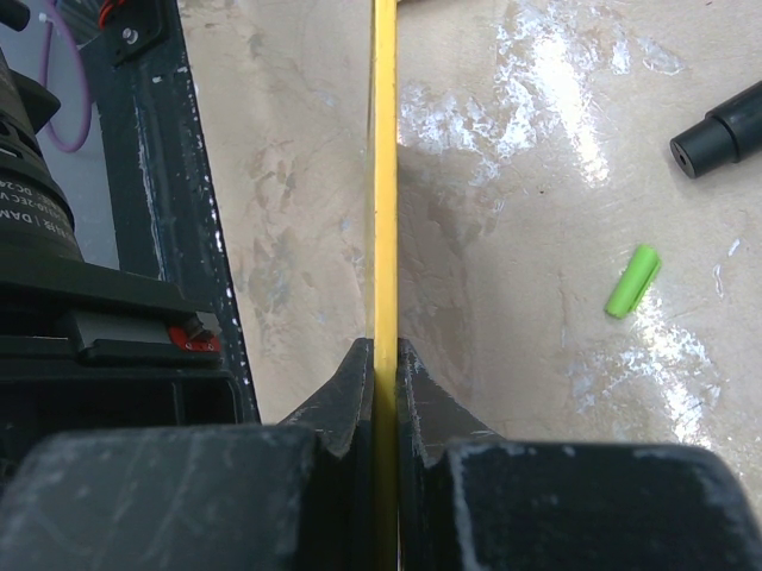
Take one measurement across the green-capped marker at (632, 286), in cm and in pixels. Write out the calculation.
Real size: about 4.1 cm
Edges: (616, 316), (653, 250)
Size in pixels = sqrt((653 - 616)^2 + (316 - 250)^2) = 76 px
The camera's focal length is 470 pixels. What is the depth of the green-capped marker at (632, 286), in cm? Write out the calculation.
Depth = focal length * real size / size in pixels = 470 * 4.1 / 76 = 25.4 cm
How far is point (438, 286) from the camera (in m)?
0.31
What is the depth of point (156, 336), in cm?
11.9
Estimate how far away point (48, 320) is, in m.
0.10
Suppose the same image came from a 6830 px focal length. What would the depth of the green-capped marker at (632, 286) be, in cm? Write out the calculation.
Depth = focal length * real size / size in pixels = 6830 * 4.1 / 76 = 368.5 cm
